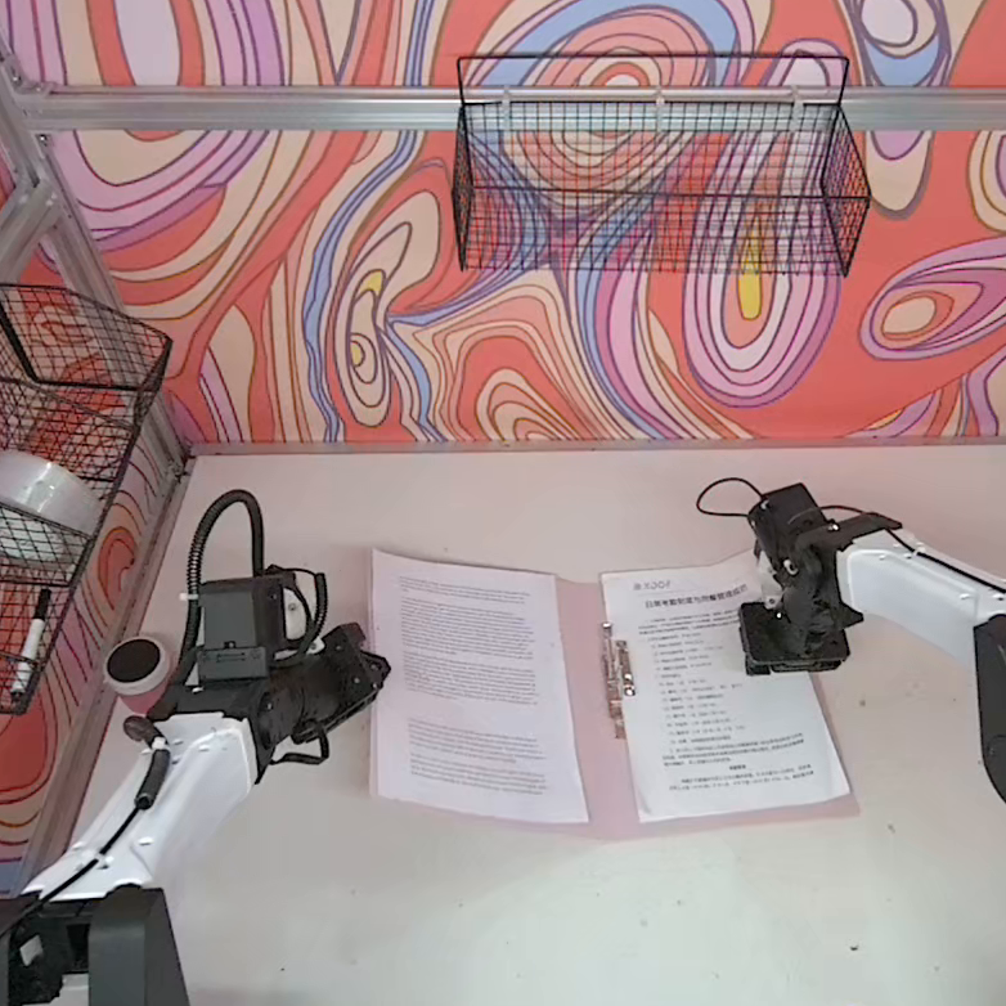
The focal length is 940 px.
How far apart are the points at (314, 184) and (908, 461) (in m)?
0.82
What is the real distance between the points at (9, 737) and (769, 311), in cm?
93.7
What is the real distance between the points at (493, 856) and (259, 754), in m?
0.33
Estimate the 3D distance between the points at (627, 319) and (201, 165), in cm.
49.7
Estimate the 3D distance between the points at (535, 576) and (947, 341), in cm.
59.7
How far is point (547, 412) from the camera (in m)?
1.25
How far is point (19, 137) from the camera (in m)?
0.92
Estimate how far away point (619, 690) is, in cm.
99.1
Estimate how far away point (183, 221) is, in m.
1.02
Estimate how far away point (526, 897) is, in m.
0.87
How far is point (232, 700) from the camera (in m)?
0.63
